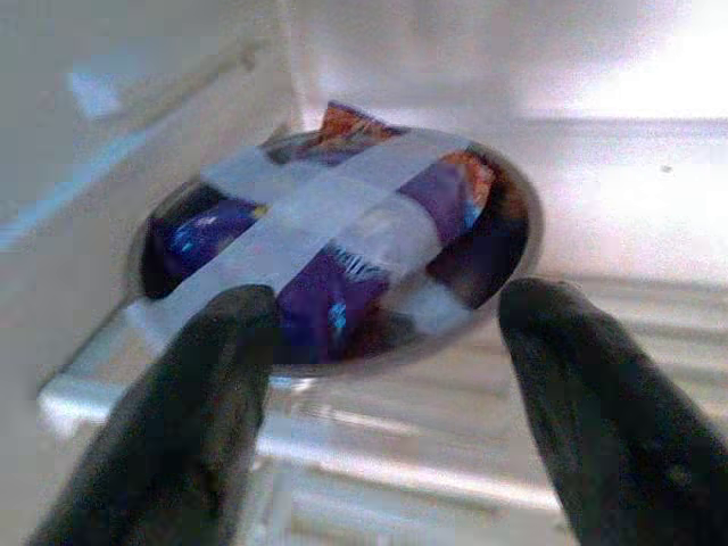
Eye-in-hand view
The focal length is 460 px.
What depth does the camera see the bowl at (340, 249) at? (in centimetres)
14.3 cm
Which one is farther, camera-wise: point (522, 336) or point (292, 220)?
point (292, 220)
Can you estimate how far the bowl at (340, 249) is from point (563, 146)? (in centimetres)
20.5 cm
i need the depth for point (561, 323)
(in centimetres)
7.7 cm
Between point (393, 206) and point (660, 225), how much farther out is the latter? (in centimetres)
14.4 cm
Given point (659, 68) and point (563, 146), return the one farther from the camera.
point (563, 146)
